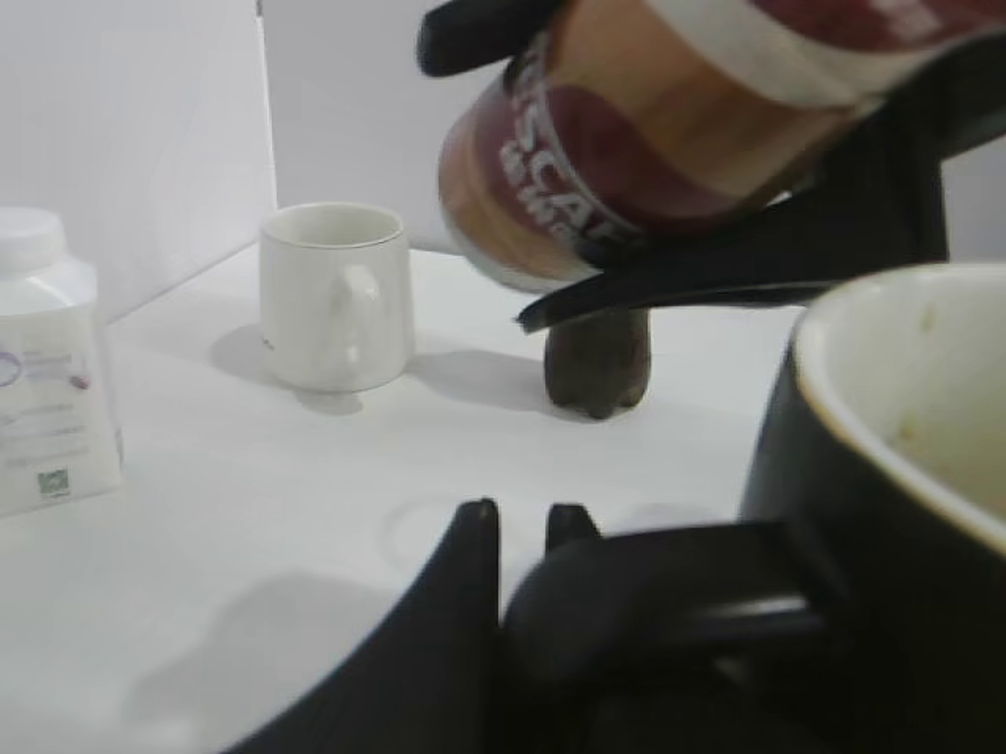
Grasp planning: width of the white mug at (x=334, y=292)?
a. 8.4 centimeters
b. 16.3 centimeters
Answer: a
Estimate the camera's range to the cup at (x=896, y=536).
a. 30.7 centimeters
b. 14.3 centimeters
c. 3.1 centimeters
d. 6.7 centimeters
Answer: d
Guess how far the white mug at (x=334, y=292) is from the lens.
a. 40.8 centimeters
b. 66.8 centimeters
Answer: a
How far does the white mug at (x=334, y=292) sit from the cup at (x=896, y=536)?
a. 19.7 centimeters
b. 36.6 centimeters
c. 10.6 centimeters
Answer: b
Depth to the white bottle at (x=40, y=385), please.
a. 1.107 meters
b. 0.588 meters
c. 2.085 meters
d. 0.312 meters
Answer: d
